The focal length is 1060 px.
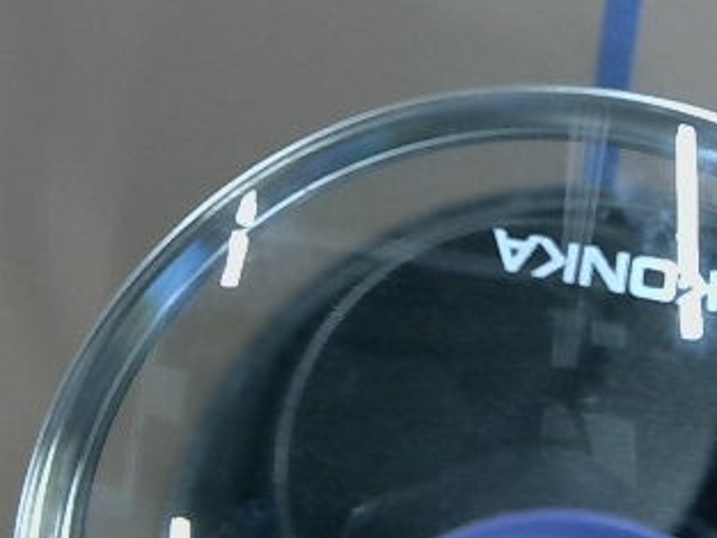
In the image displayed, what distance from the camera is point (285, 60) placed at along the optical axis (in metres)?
0.295

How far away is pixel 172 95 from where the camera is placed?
0.980 ft

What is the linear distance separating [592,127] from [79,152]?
0.153 metres

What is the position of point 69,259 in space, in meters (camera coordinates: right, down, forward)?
(-0.080, -0.003, 0.307)

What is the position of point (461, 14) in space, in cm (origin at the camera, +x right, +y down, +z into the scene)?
(2.8, -7.1, 29.0)

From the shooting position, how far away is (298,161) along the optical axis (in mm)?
216

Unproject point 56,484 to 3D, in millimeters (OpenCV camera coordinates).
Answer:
(-56, 40, 210)

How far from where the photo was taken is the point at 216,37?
29.6cm

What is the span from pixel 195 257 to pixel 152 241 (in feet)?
0.320

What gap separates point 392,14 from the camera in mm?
291

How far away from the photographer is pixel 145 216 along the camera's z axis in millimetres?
303

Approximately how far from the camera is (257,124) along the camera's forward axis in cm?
29.8

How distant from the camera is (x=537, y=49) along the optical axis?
28.9 centimetres

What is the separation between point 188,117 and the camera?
299 millimetres
